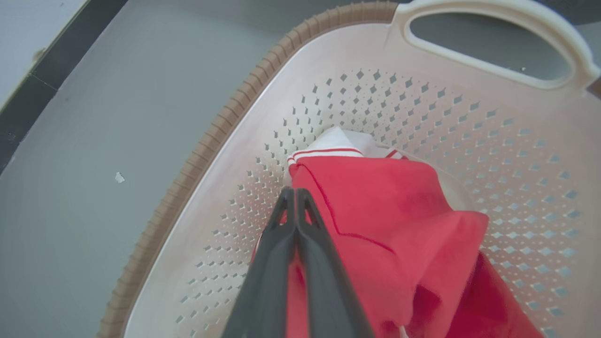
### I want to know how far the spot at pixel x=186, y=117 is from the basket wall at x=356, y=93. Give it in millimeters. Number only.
251

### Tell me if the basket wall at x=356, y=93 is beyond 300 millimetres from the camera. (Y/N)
N

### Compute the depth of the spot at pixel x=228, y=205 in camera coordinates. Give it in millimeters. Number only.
163

